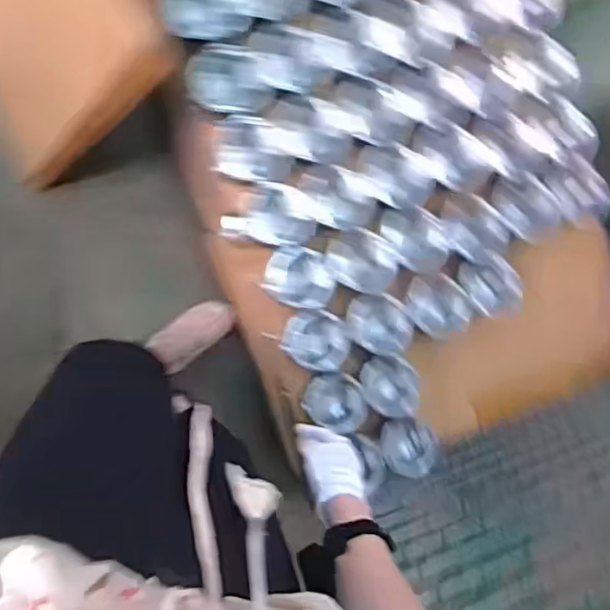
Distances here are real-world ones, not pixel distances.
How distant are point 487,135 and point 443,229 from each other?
18.6 cm

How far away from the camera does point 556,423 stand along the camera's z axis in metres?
1.132

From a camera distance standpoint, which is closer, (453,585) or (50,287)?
(453,585)

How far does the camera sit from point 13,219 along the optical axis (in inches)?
56.07

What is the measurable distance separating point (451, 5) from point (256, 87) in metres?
0.377

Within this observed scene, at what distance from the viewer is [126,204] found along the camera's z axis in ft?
4.611

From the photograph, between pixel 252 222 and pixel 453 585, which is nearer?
pixel 453 585

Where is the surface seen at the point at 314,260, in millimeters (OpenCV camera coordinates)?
(16, -72, 1102)

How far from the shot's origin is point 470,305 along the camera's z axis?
44.78 inches

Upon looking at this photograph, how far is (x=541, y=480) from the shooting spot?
0.938 meters

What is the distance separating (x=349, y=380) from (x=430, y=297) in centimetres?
20.4

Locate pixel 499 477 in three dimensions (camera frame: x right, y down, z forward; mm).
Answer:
(307, 274, 1010)

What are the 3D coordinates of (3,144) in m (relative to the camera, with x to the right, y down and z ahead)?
(-0.649, -0.342, 1.409)

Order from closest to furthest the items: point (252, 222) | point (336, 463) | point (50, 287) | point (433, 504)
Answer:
1. point (336, 463)
2. point (433, 504)
3. point (252, 222)
4. point (50, 287)

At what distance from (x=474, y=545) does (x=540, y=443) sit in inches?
12.74

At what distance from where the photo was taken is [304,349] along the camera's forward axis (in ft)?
3.626

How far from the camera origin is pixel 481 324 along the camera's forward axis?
4.077 ft

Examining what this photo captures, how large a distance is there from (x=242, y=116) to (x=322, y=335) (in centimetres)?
38.3

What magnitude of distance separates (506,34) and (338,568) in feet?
3.330

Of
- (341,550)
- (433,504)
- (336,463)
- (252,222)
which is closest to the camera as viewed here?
(341,550)

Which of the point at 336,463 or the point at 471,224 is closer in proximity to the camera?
the point at 336,463

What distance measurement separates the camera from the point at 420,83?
113.7 centimetres

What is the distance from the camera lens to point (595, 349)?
3.739ft
